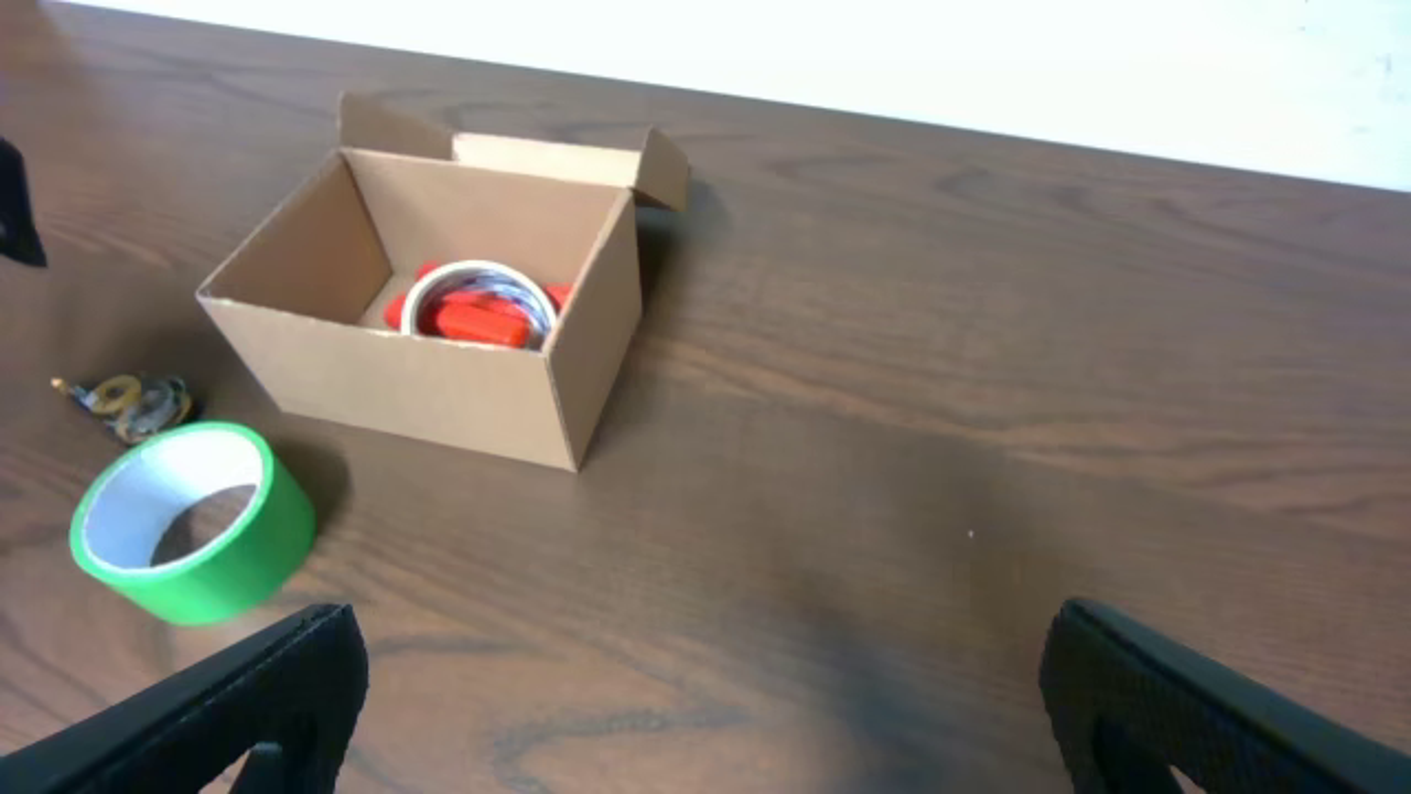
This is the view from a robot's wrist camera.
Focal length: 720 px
Is there more horizontal room between the green tape roll and the left edge of the photo than between it and the right edge? Answer: no
Want the box seen at (424, 190) closer to the image centre? Push it from which side, right or left? Answer: left
